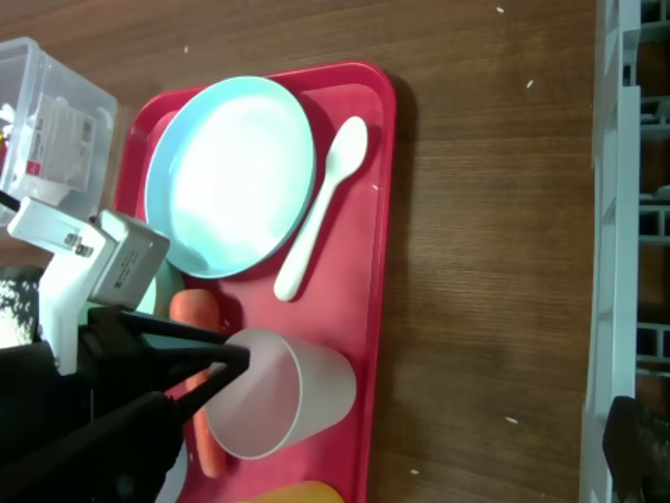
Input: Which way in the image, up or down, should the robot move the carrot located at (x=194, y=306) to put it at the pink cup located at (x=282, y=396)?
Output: down
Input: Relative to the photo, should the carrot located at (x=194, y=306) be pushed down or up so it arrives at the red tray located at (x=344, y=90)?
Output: up
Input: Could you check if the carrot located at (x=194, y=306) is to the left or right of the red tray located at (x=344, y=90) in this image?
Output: left
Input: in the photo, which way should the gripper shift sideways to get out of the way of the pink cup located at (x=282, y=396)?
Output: right
